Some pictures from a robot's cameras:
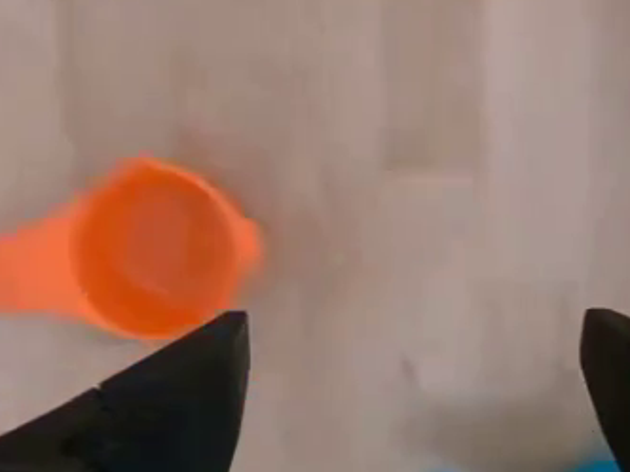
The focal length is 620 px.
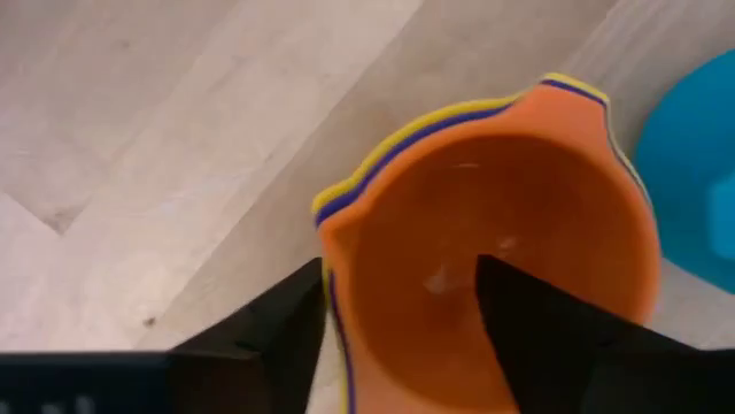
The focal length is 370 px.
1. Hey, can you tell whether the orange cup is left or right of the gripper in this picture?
right
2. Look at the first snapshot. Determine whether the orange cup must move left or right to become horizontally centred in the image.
right
